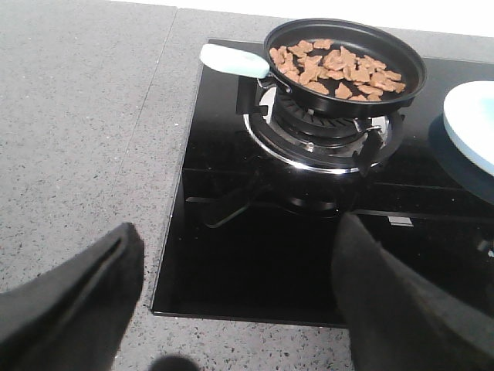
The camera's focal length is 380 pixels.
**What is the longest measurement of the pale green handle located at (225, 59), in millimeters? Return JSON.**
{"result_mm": 61}

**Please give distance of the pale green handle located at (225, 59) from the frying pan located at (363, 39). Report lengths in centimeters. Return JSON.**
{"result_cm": 20.8}

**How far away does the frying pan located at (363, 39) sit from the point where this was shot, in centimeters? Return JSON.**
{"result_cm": 43.6}

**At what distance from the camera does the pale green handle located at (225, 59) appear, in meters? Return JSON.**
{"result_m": 0.305}

